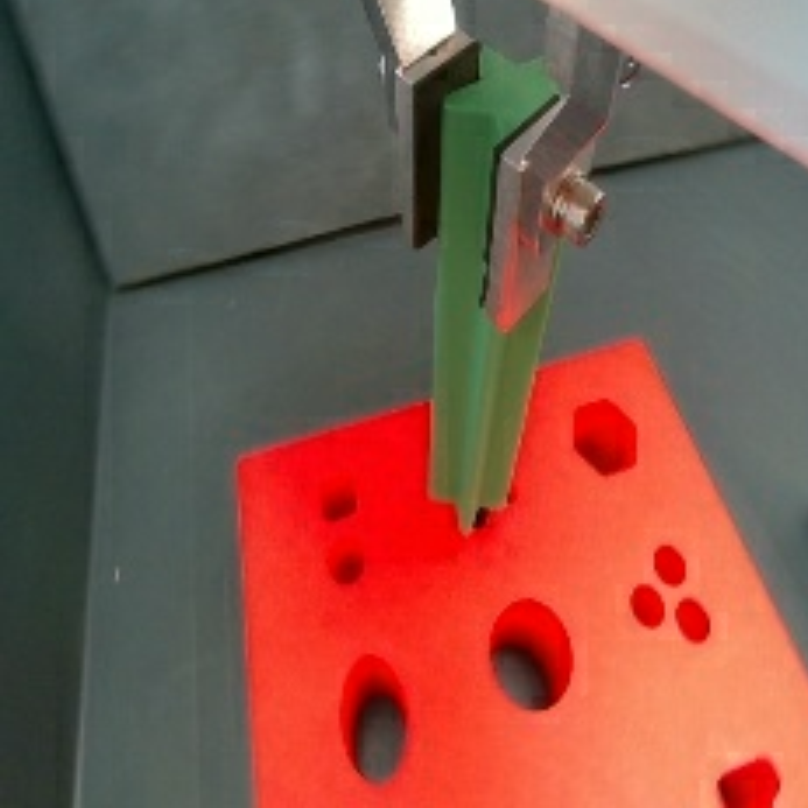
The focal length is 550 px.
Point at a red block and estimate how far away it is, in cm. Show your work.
Location: (617, 564)
Endpoints: (248, 599), (758, 574)
Apparent size = √((758 − 248)² + (599 − 574)²) = 511 px
Real size ≈ 23.4 cm
Distance = focal length × real size ÷ apparent size = 550 × 23.4 ÷ 511 = 25.2 cm
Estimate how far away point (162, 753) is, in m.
0.258
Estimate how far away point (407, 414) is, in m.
0.293
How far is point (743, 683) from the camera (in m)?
0.230
